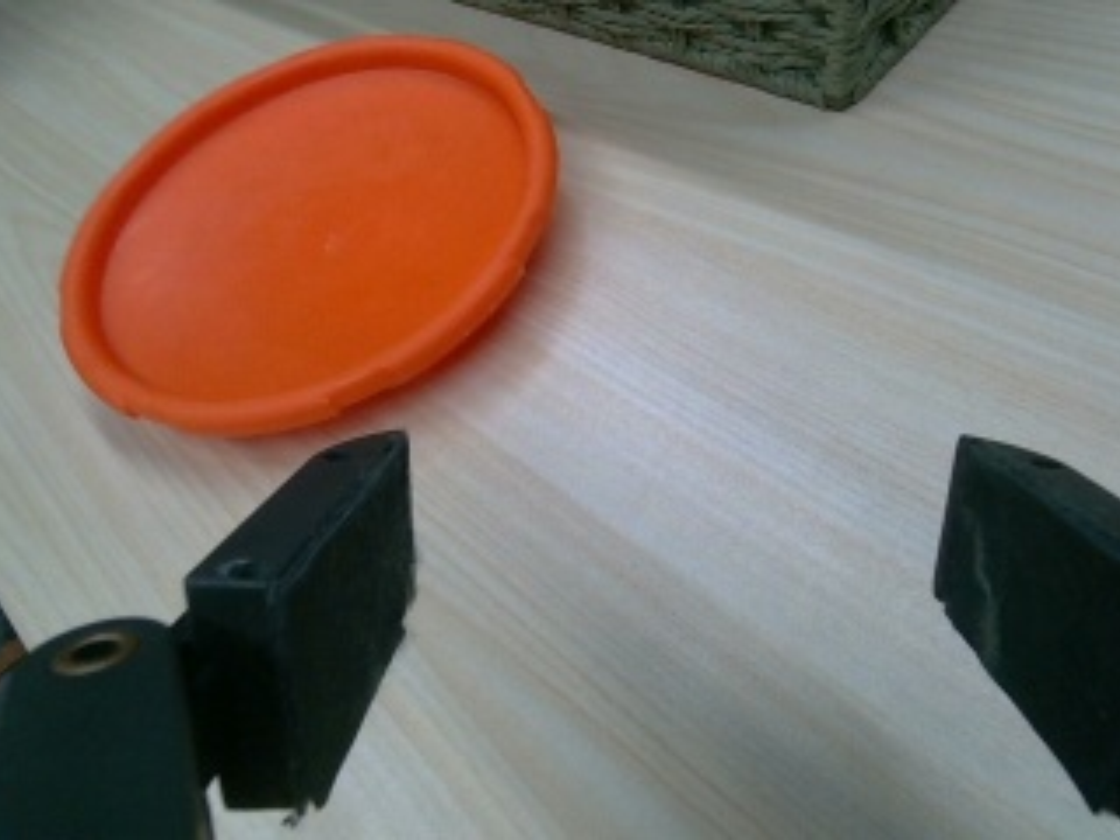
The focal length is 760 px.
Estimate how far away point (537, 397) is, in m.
0.190
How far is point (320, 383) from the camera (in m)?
0.183
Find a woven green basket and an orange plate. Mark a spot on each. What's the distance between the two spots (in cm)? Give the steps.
Woven green basket: pixel (806, 47), depth ≈ 21.5 cm
Orange plate: pixel (309, 232), depth ≈ 23.5 cm
Offset in the image plane ≈ 15.6 cm
Depth offset = 23.5 - 21.5 = 2.0 cm
Total distance = sqrt(offset in the image plane^2 + depth offset^2) = sqrt(15.6^2 + 2.0^2) = 15.7 cm
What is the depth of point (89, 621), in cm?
18.2
